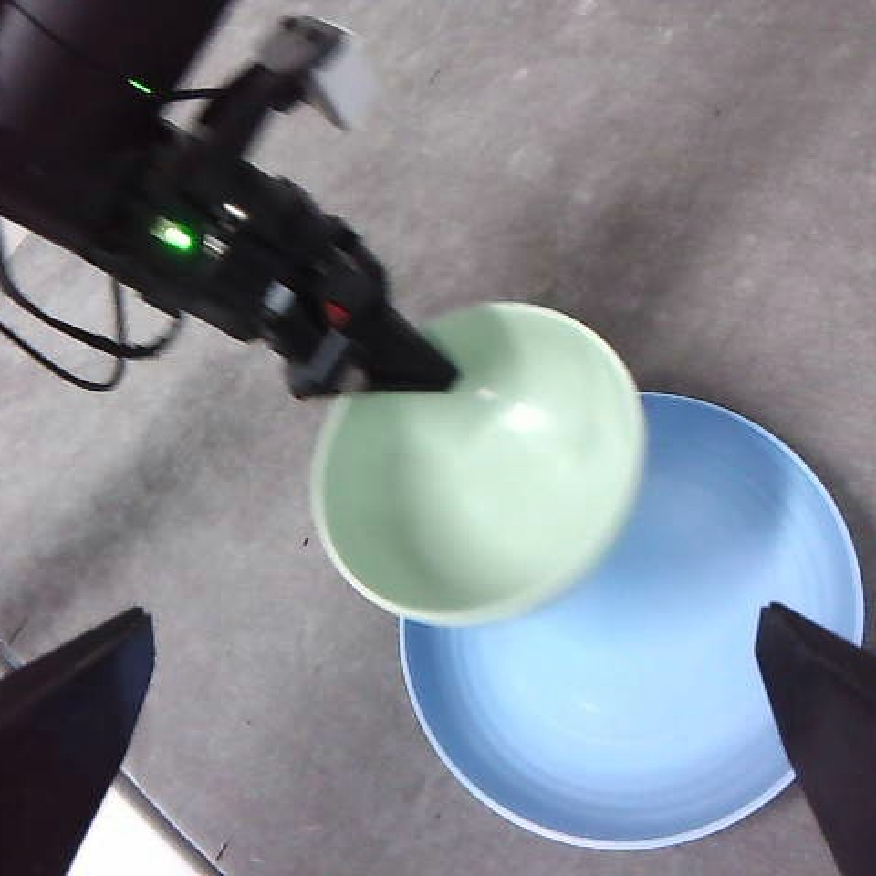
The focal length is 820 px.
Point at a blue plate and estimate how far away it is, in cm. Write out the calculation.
Position in the image: (604, 716)
Endpoints: (487, 804), (824, 488)
Size in pixels = √((824 − 487)² + (804 − 488)²) = 462 px
Real size ≈ 18.8 cm
Depth = focal length × real size / size in pixels = 820 × 18.8 / 462 = 33.4 cm
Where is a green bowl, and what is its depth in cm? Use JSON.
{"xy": [469, 500], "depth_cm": 37.6}
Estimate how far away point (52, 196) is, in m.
0.280
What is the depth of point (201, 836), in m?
0.406
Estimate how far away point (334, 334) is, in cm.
32.6
